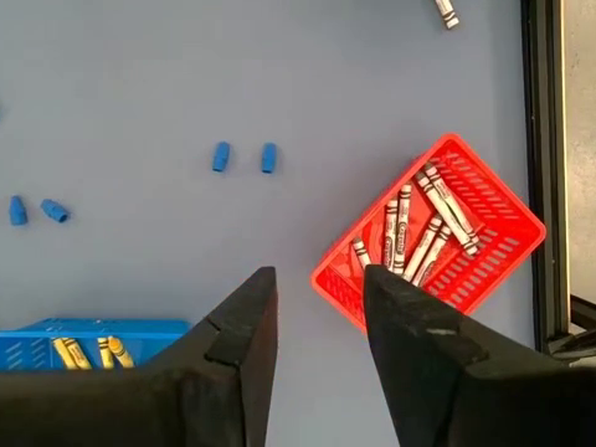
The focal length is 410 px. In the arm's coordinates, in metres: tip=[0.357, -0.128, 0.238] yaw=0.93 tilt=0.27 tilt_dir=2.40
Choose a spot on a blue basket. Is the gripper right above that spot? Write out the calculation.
Blue basket: at (88, 348)
Spot straight below the gripper: (286, 218)
Gap right in the picture ~ -0.174 m
Gap up in the picture ~ -0.115 m
Picture right, in the arm's axes = (cos(yaw), sin(yaw)) = (cos(0.93), sin(0.93)) = (0.598, 0.802)
Picture up, in the arm's axes = (-sin(yaw), cos(yaw)) = (-0.802, 0.598)
Move = gap right * picture right + gap up * picture up = -0.174 * (0.598, 0.802) + (-0.115) * (-0.802, 0.598) = (-0.012, -0.208) m
New position = tip + move = (0.357, -0.128) + (-0.012, -0.208) = (0.345, -0.336) m
Distance to move = sqrt((-0.012)**2 + (-0.208)**2) = 0.208 m
Lined up (within 0.02 m)? 0.208 >= 0.02, so no
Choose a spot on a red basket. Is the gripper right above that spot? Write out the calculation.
Red basket: at (494, 217)
Spot straight below the gripper: (286, 218)
Gap right in the picture ~ 0.172 m
Gap up in the picture ~ 0.002 m
Picture right, in the arm's axes = (cos(yaw), sin(yaw)) = (cos(0.93), sin(0.93)) = (0.598, 0.802)
Picture up, in the arm's axes = (-sin(yaw), cos(yaw)) = (-0.802, 0.598)
Move = gap right * picture right + gap up * picture up = 0.172 * (0.598, 0.802) + 0.002 * (-0.802, 0.598) = (0.101, 0.139) m
New position = tip + move = (0.357, -0.128) + (0.101, 0.139) = (0.458, 0.011) m
Distance to move = sqrt(0.101**2 + 0.139**2) = 0.172 m
Lined up (within 0.02 m)? 0.172 >= 0.02, so no
